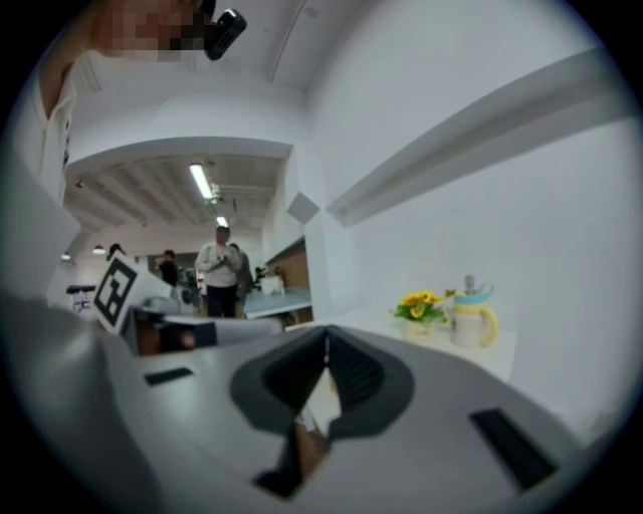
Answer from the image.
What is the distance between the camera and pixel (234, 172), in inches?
103.1 in
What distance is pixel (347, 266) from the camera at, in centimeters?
108.8 cm
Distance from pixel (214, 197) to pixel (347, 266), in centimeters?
342.4 cm
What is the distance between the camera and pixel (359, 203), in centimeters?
97.0 cm
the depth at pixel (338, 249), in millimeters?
1079 mm
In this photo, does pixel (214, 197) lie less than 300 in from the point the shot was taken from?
yes
